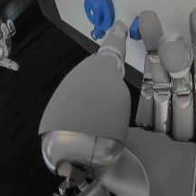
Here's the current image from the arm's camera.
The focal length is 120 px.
pixel <84, 14> depth estimate (cm) = 21.2
the gear at <99, 5> depth estimate (cm) = 13.7
pixel <41, 171> depth estimate (cm) = 57.1
pixel <187, 2> depth estimate (cm) = 6.6
